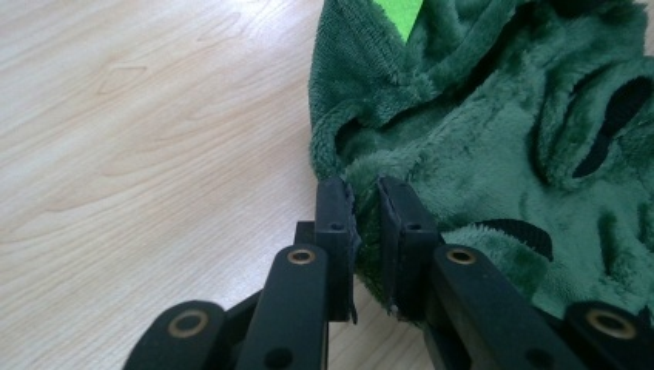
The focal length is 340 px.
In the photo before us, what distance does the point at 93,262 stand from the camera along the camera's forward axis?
15.8 cm

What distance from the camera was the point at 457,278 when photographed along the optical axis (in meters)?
0.064

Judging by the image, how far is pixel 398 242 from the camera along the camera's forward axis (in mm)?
76

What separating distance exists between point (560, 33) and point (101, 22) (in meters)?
0.262

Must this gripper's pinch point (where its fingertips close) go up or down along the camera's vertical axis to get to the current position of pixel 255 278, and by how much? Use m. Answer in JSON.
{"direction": "down", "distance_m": 0.037}

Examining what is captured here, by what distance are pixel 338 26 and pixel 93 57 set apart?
0.178 m

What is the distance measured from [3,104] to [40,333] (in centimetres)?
13.5

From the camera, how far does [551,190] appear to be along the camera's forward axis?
0.138 m

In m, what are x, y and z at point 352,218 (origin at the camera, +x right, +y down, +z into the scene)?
(0.007, 0.009, 0.092)

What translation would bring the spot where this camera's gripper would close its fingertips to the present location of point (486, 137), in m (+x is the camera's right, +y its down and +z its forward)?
(0.045, -0.024, 0.002)

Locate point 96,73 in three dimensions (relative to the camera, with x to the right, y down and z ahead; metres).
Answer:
(-0.142, -0.069, 0.204)

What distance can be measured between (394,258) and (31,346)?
165 millimetres

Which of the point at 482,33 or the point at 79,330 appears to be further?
the point at 79,330

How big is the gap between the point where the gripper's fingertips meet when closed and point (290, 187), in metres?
0.073

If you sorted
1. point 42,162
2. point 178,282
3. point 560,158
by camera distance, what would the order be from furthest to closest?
point 42,162, point 178,282, point 560,158

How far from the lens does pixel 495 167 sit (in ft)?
0.389

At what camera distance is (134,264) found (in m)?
0.159

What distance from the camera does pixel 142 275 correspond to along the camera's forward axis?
0.157m

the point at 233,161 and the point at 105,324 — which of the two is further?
the point at 233,161

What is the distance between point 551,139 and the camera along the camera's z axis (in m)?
0.136

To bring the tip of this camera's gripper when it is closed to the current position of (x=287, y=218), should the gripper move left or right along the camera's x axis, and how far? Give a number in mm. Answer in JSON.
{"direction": "left", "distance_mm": 30}

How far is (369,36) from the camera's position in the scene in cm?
11.1

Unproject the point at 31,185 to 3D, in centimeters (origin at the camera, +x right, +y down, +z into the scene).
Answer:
(-15.3, 0.0, 17.2)

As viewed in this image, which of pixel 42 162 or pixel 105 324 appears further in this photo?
pixel 42 162

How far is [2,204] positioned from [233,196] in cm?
11.5

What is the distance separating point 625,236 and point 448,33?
0.410 ft

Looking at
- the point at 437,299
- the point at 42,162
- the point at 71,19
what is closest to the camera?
the point at 437,299
